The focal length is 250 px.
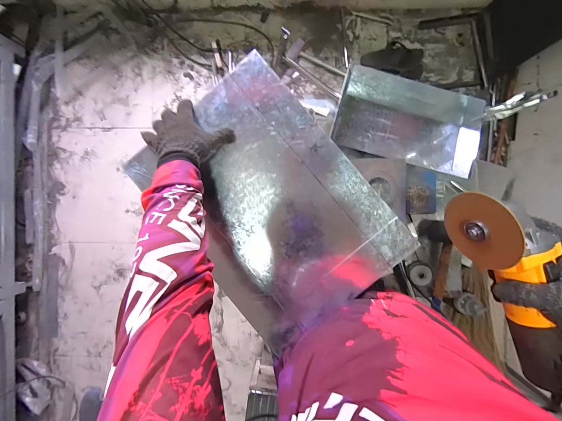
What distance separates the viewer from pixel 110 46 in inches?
49.78

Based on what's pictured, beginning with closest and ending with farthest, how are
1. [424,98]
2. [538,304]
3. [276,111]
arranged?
[538,304] < [276,111] < [424,98]

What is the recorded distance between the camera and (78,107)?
1.267 metres

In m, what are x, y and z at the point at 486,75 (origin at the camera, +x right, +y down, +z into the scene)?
(1.022, -0.674, 1.264)

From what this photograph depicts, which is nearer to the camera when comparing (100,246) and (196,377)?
(196,377)

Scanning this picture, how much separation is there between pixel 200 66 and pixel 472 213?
4.464 ft

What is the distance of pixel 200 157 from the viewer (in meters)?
0.440

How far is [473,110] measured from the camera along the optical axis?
2.442 feet

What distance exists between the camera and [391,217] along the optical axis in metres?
0.492

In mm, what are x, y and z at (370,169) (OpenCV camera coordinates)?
(201, -92, 570)

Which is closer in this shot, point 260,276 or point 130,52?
point 260,276

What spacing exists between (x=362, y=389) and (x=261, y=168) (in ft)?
1.257

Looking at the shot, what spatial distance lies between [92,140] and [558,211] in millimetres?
2222

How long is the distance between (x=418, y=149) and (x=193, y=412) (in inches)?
31.44

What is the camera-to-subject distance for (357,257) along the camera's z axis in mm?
506

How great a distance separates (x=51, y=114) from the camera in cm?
125.3

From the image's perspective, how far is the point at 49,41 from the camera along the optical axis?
119.8 centimetres

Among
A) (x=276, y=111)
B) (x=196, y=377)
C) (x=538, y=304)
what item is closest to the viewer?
(x=196, y=377)

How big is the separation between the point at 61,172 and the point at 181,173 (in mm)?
1345

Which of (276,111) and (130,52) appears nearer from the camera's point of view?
(276,111)

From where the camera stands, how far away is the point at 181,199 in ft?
1.138

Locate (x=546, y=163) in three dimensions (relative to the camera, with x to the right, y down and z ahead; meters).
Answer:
(1.176, -0.207, 1.125)

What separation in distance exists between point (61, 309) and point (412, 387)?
5.631 feet
